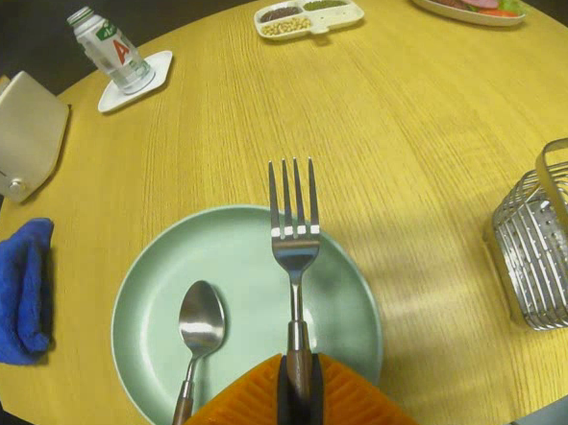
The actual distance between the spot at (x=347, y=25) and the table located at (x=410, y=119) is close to 237 mm.
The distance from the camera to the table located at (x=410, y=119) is 261 mm.
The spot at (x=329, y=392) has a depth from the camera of 97 mm.
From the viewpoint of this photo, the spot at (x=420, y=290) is 189 mm away.
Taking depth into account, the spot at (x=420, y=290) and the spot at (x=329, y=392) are 120 mm apart.
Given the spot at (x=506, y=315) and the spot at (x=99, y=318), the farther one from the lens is the spot at (x=99, y=318).
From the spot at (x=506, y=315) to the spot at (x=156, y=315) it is 258 mm.
